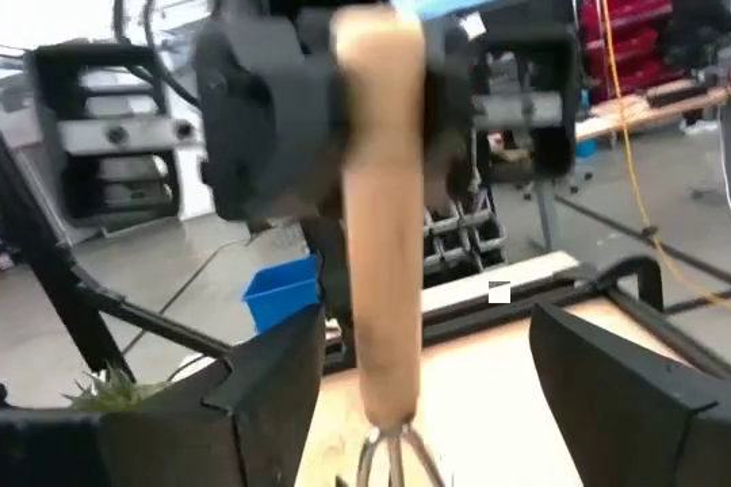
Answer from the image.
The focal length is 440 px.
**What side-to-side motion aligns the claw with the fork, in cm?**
1.1 centimeters to the left

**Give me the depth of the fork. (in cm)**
9.1 centimeters

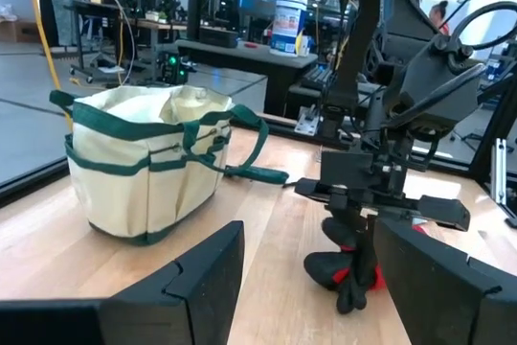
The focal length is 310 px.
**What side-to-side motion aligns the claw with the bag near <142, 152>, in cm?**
13.9 centimeters to the left

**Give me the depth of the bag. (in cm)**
29.0 centimeters

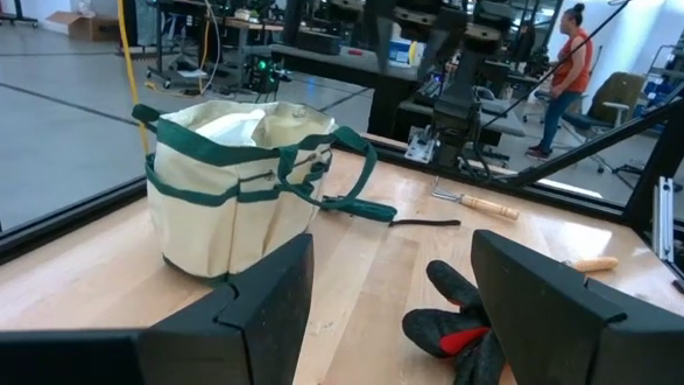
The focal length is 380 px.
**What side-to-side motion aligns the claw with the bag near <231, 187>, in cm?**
11.2 centimeters to the left

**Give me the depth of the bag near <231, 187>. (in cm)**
30.7 centimeters

